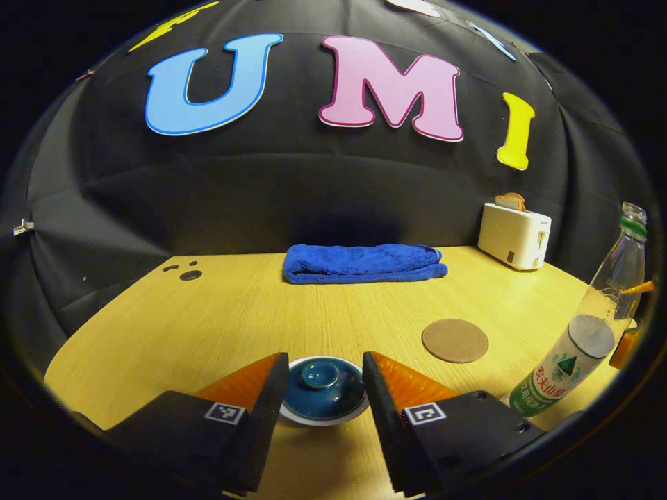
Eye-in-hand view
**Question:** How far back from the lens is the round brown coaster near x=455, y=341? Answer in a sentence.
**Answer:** From where the picture was taken, the round brown coaster near x=455, y=341 is about 24.1 centimeters away.

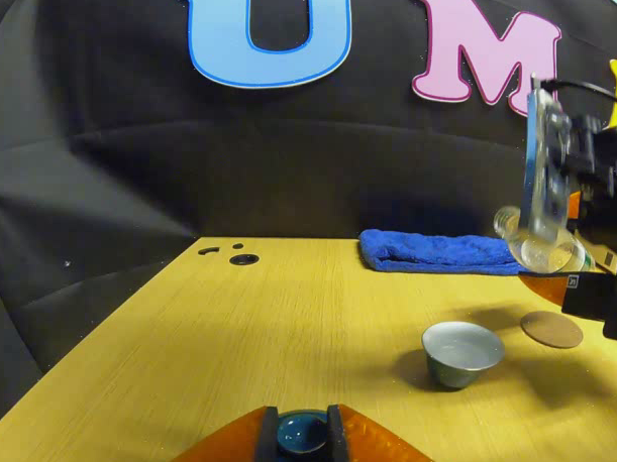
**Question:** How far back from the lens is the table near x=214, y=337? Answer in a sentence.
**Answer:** From where the picture was taken, the table near x=214, y=337 is about 36.0 centimeters away.

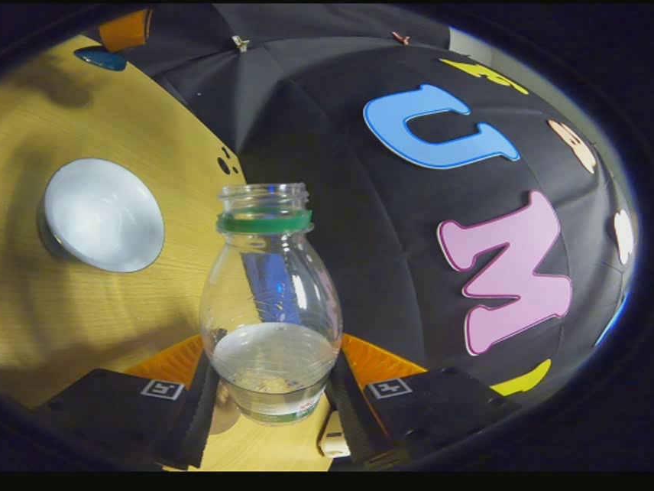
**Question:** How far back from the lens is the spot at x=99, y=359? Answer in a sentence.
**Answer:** From where the picture was taken, the spot at x=99, y=359 is about 6.2 centimeters away.

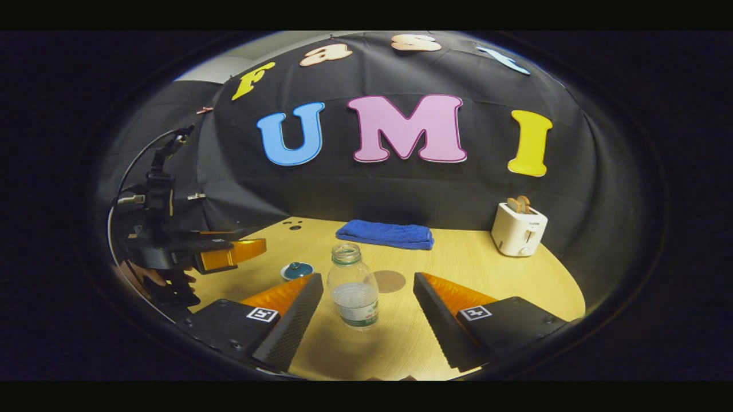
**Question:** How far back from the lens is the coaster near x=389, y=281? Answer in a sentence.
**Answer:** From where the picture was taken, the coaster near x=389, y=281 is about 39.0 centimeters away.

